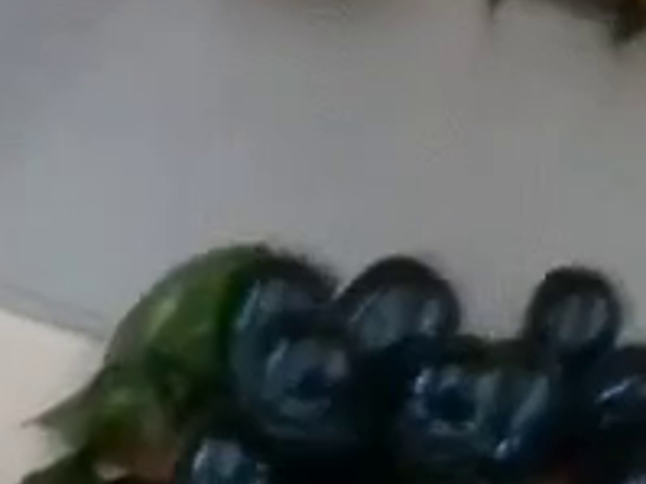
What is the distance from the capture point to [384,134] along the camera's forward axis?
0.22 metres

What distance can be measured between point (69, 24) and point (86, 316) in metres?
0.06

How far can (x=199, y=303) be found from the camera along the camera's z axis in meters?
0.17

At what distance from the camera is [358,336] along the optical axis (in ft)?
0.52

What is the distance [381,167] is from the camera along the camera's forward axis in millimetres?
216

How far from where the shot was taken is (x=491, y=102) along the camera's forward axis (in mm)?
222

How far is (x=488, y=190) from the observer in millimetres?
218

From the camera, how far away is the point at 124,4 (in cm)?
21.8

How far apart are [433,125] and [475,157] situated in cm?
1.1

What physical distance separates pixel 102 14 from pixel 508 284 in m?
0.10

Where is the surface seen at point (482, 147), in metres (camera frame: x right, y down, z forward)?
(0.034, -0.019, 0.220)

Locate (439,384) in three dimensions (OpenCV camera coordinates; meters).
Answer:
(0.018, 0.021, 0.154)

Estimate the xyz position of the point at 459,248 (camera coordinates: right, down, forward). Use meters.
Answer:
(0.028, 0.001, 0.214)

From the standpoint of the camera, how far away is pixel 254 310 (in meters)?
0.16

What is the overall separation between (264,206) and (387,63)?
40 millimetres

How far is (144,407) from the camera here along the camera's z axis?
169mm
